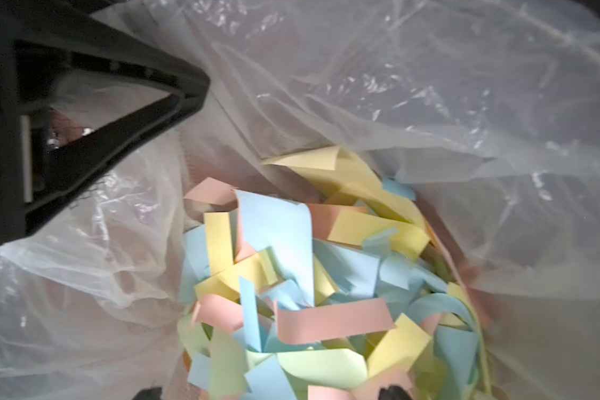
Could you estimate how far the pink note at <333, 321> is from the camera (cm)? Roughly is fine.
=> approximately 19cm
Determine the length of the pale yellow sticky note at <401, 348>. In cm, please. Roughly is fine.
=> approximately 3cm
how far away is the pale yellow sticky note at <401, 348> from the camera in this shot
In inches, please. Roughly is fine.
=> approximately 7in
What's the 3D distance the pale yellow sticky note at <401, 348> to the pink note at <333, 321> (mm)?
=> approximately 36mm
